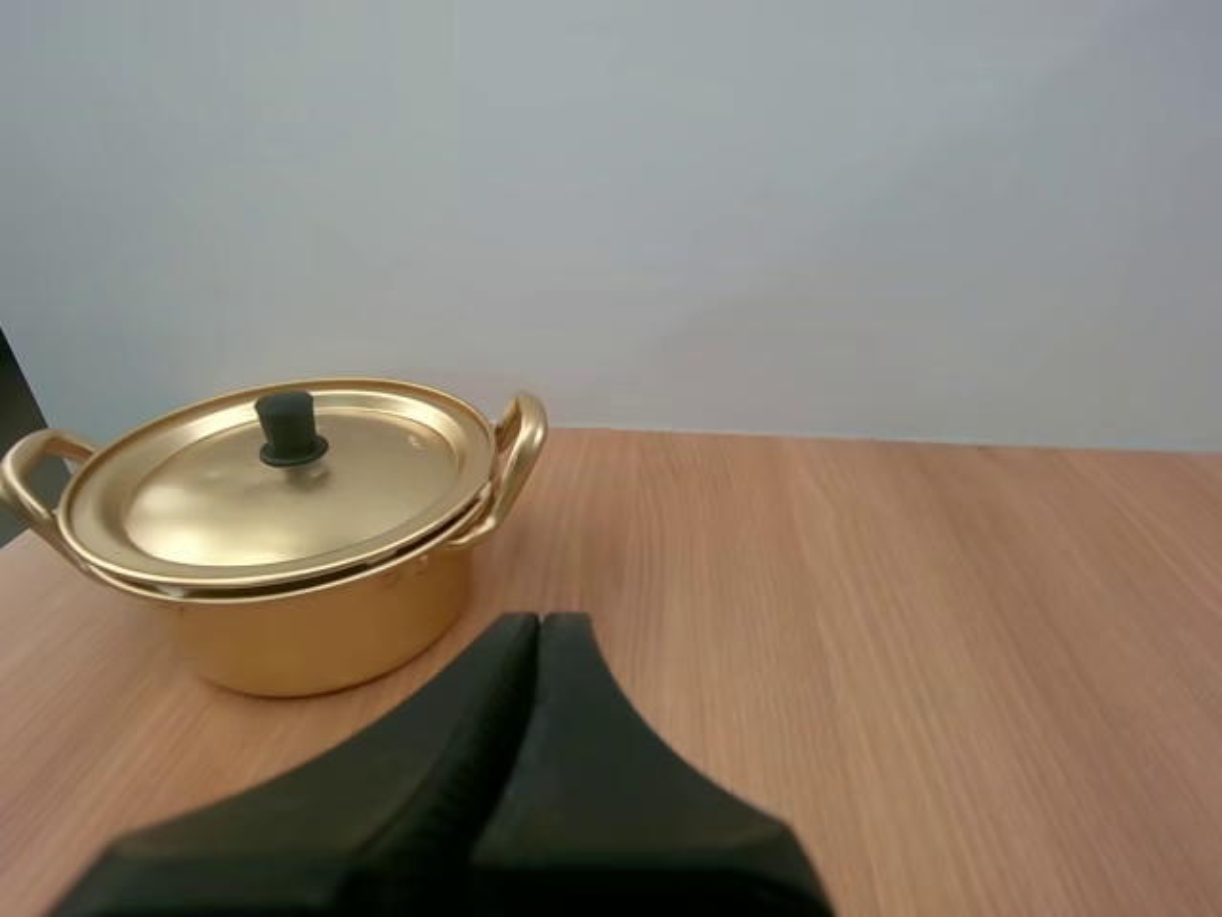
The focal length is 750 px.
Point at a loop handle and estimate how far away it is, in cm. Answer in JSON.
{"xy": [520, 440], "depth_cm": 30.2}
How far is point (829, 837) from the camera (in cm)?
24.1
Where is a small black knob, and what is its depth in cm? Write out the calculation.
Position in the image: (289, 426)
Edge pixels: (287, 393), (295, 465)
Apparent span = √((295 - 287)² + (465 - 393)²) = 72 px
Physical span ≈ 2.9 cm
Distance from the camera = focal length × physical span / apparent span = 750 × 2.9 / 72 = 30.2 cm
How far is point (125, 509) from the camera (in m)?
0.283
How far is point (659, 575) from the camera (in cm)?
36.0
